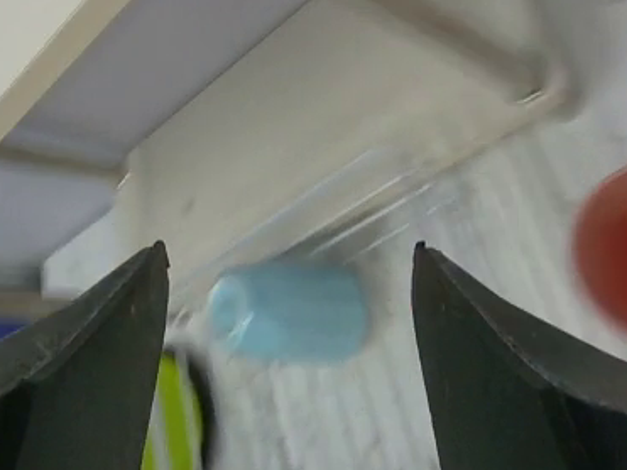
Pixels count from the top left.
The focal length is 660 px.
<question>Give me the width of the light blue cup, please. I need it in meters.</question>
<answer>Approximately 0.080 m</answer>
